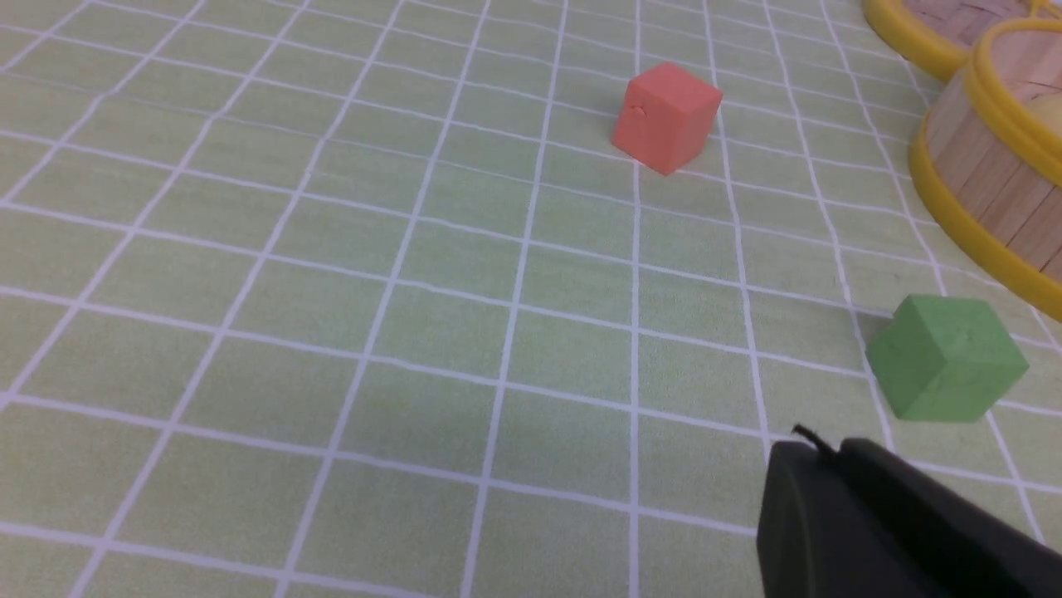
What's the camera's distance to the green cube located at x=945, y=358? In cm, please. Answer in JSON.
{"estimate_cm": 26.4}
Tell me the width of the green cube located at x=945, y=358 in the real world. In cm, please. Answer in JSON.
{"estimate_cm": 5.4}
